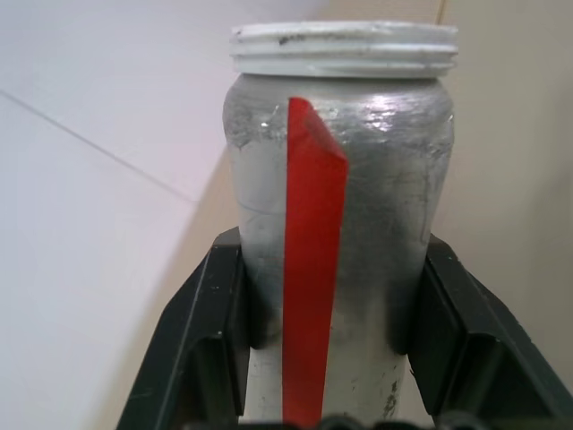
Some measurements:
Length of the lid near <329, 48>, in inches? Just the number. 1.5
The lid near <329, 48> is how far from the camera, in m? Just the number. 0.055
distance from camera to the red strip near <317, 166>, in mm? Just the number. 57
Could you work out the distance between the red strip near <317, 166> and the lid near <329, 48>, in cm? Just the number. 1.8
